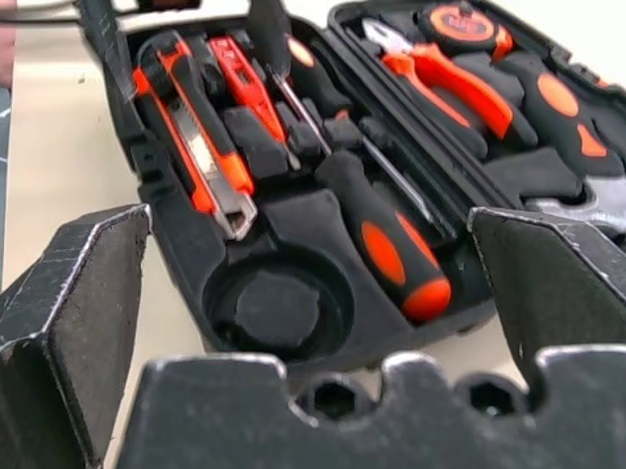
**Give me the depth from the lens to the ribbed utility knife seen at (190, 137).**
~10.0 inches

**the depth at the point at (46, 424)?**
~2.4 inches

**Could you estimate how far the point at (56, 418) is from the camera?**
~2.5 inches

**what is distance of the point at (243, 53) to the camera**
~12.4 inches

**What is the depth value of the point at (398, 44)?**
~13.6 inches

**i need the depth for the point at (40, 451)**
~2.4 inches

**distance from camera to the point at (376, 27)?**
~14.2 inches

